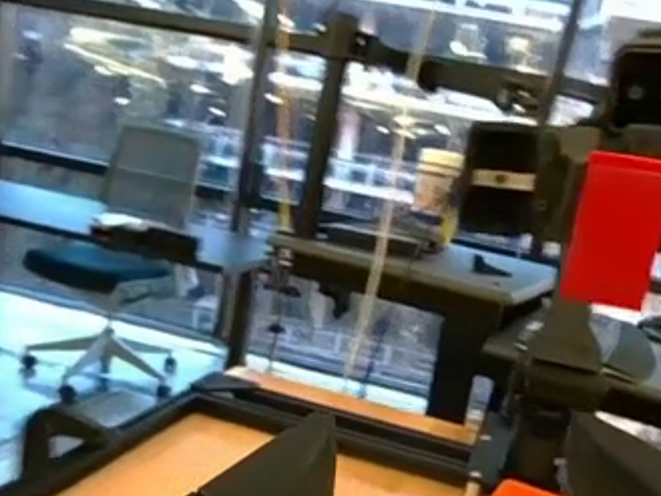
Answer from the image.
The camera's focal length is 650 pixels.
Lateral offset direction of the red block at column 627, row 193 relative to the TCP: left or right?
right
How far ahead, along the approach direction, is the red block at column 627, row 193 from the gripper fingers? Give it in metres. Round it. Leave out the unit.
0.17
